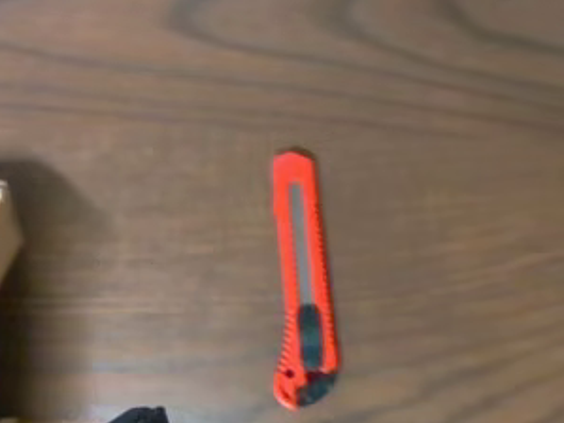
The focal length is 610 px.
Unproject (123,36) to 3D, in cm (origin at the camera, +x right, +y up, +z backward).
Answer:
(-9.4, 10.6, -39.8)

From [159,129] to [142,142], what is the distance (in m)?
0.013

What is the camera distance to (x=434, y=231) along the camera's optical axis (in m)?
0.375

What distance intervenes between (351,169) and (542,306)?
149 mm

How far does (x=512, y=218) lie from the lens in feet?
1.229

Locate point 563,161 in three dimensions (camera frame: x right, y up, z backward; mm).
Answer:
(184, 33, -379)

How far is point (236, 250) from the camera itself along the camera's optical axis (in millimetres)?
377

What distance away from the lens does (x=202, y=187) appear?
0.383m

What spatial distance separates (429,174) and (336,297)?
9.7 cm

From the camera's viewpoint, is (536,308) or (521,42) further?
(521,42)

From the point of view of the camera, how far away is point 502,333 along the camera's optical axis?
0.364 meters

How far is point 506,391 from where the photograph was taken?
359 millimetres

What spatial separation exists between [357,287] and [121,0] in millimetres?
229

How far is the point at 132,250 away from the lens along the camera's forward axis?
0.379 metres

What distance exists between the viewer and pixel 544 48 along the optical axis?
0.391 meters

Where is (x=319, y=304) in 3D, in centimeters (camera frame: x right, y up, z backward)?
(2.3, -5.5, -36.3)

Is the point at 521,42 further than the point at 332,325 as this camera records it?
Yes

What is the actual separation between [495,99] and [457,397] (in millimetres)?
192

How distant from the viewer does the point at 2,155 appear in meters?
0.389

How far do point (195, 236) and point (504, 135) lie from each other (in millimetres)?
205
